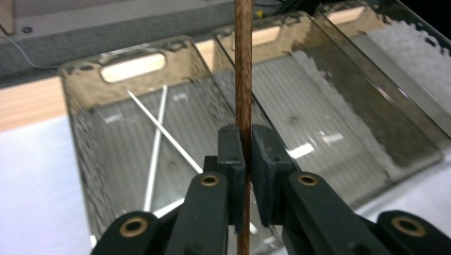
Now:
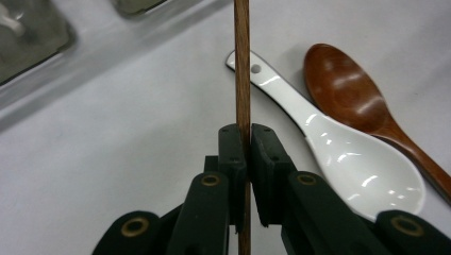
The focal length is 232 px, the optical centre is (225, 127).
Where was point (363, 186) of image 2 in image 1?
out of view
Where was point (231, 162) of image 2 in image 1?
on the gripper
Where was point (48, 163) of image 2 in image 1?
out of view
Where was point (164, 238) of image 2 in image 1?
on the gripper
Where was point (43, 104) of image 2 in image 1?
out of view
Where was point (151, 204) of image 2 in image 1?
out of view
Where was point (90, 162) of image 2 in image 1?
out of view
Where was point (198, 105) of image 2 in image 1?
out of view
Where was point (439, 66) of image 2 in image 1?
out of view
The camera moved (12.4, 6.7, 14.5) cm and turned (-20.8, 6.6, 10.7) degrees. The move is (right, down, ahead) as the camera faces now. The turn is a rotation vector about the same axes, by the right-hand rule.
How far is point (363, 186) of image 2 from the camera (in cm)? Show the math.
Match in image 1: out of view, so can't triangulate
Depth by eye ≈ 12.9 cm
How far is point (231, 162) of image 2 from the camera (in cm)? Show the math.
Match in image 1: it moves with the camera, so can't triangulate
Depth by eye ≈ 7.4 cm
